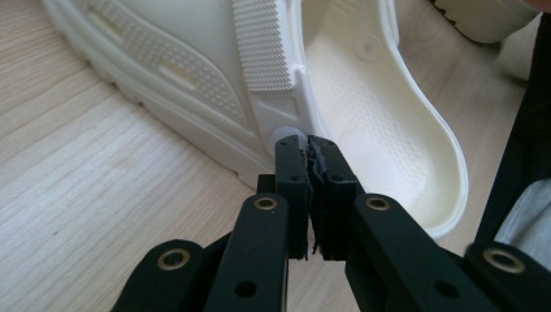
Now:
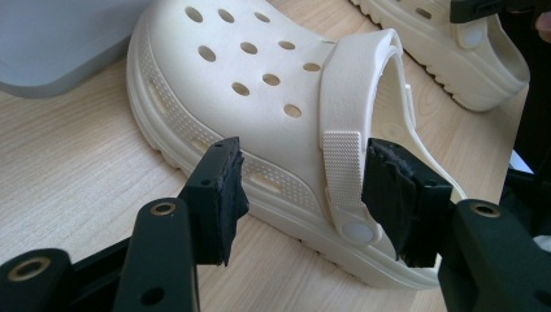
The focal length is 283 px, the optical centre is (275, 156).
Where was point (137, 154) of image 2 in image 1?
[47, 58]
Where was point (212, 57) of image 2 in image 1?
out of view
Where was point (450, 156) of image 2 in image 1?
[451, 87]
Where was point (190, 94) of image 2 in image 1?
out of view
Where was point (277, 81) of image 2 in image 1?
out of view
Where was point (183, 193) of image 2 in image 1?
on the gripper
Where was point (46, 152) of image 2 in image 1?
out of view
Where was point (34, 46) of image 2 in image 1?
out of view
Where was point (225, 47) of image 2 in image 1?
out of view
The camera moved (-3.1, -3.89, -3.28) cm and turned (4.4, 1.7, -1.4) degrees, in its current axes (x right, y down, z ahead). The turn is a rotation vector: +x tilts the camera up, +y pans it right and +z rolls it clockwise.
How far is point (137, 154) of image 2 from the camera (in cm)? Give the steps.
Same point in image 1: (47, 58)
Lens distortion: small
With the camera's turn undone = (47, 58) rotated by (-4.4, -1.7, 1.4) degrees = (41, 74)
Disparity in x = 41 - 137 = -96 px
Pixels from centre = 41 - 275 = -234 px
Depth = (focal length * move right - pixels from centre * move ahead) / disparity = (283 * (-3.1) - (-234) * (-3.28)) / (-96) = (-877.3 - 767.52) / (-96) = -1644.82 / (-96) = 17.1 cm
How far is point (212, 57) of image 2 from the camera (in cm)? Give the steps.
Same point in image 1: out of view, so can't triangulate
Depth by eye: about 14.0 cm
